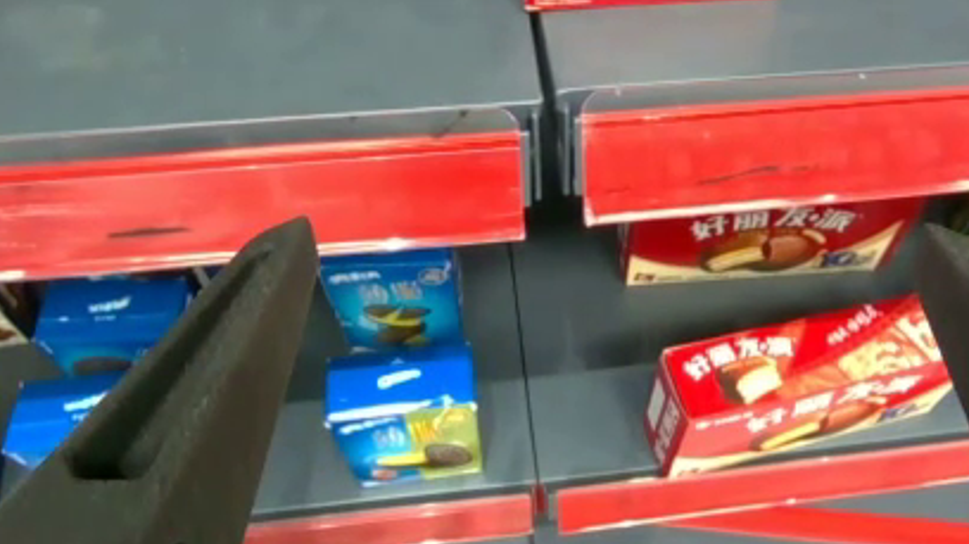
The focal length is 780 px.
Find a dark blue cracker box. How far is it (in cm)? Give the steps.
Pixel: (402, 402)
Endpoints: (329, 422), (475, 408)
Apparent size = √((475 − 329)² + (422 − 408)²) = 147 px
Real size ≈ 10.0 cm
Depth = focal length × real size ÷ apparent size = 780 × 10.0 ÷ 147 = 53.1 cm
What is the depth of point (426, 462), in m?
0.605
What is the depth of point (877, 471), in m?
0.683
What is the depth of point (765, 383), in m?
0.571
